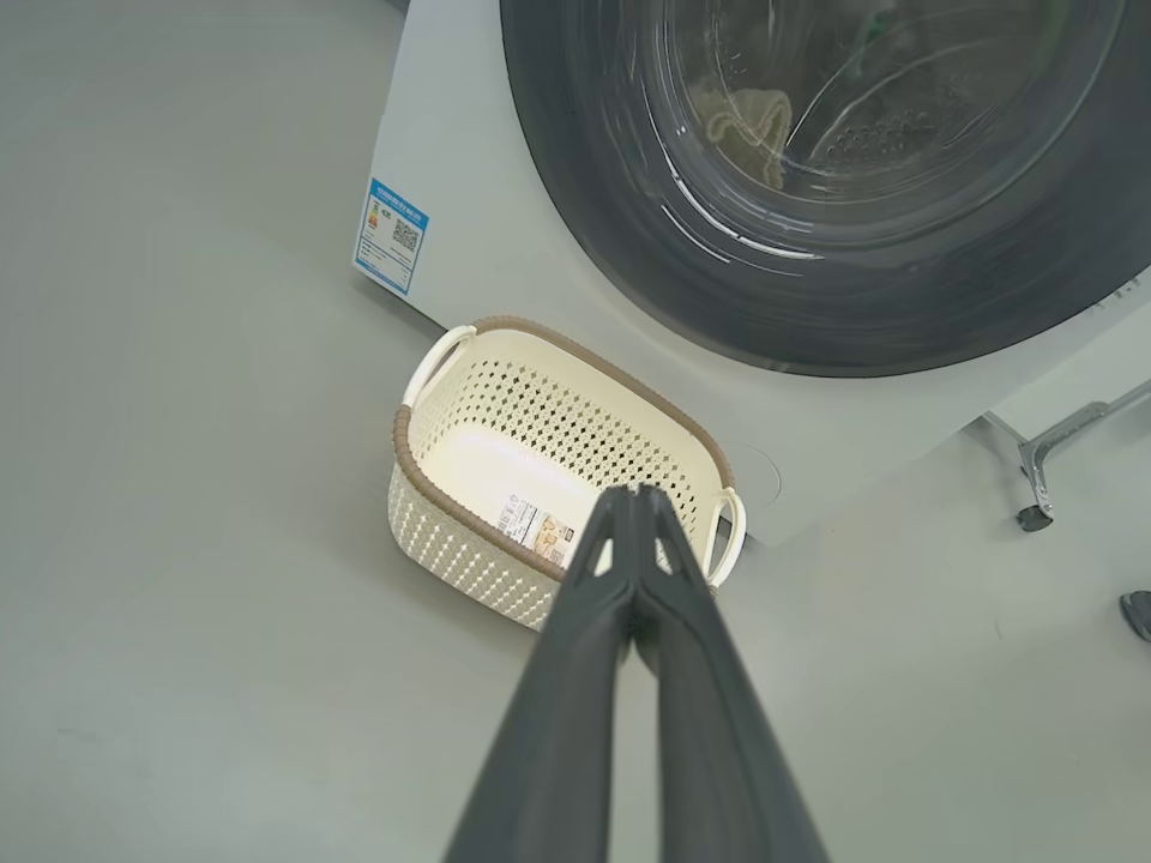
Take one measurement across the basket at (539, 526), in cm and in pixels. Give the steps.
Physical size: about 25.0 cm
Opposite edges: (490, 607), (630, 378)
Size in the image = sqrt((630 - 490)^2 + (607 - 378)^2) = 268 px
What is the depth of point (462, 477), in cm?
58.9
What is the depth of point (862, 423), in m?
0.562
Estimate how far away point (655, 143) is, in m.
0.468
